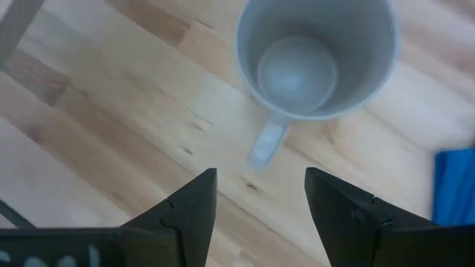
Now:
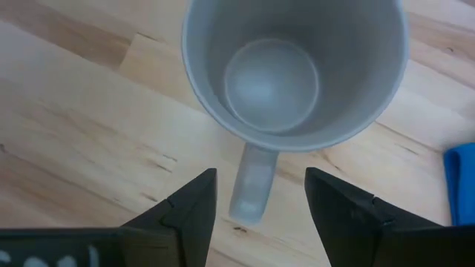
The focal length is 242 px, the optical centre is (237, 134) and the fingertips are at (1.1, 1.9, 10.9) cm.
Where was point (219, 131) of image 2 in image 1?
[249, 107]
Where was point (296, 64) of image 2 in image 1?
[320, 59]
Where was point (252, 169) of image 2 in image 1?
[266, 129]
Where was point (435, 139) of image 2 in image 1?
[431, 140]
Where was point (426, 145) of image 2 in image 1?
[419, 144]
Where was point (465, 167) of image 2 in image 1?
[450, 169]
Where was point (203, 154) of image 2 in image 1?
[233, 122]
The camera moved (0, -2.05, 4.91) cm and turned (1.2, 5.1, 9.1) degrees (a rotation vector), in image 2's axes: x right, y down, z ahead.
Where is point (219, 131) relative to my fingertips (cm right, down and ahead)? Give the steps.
Match in image 1: (249, 107)
Lens distortion: small
Without the rotation = (249, 107) rotated by (-1.2, -5.1, -9.1) degrees = (224, 112)
Shift in y = 112 − 131 = -19 px
Pixels from centre = 112 − 134 = -22 px
Depth = (focal length × move down − pixels from centre × move ahead) ÷ shift = (242 × (-2.05) − (-22) × 4.91) ÷ (-19) = (-496.1 − (-108.02)) ÷ (-19) = -388.08 ÷ (-19) = 20.4 cm
Right of the camera = (x − centre x) × depth ÷ focal length = (219 − 237) × 20.4 ÷ 242 = -1.5 cm
Down from the camera = (y − centre y) × depth ÷ focal length = (131 − 134) × 20.4 ÷ 242 = -0.3 cm
Offset = (right, down, depth) − fingertips = (-1.5, -0.3, 20.4) − (1.1, 1.9, 10.9) = (-2.6, -2.2, 9.5) cm
Between the fingers? no
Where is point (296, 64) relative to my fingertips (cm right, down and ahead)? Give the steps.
Match in image 1: (320, 59)
Lens distortion: small
Without the rotation = (320, 59) rotated by (-1.2, -5.1, -9.1) degrees = (284, 56)
Shift in x = 284 − 296 = -12 px
Pixels from centre = 284 − 237 = 47 px
Depth = (focal length × move right − pixels from centre × move ahead) ÷ shift = (242 × 0 − 47 × 4.91) ÷ (-12) = (0 − 230.77) ÷ (-12) = -230.77 ÷ (-12) = 19.2 cm
Right of the camera = (x − centre x) × depth ÷ focal length = (296 − 237) × 19.2 ÷ 242 = 4.7 cm
Down from the camera = (y − centre y) × depth ÷ focal length = (64 − 134) × 19.2 ÷ 242 = -5.6 cm
Offset = (right, down, depth) − fingertips = (4.7, -5.6, 19.2) − (1.1, 1.9, 10.9) = (3.6, -7.5, 8.3) cm
Between the fingers? no
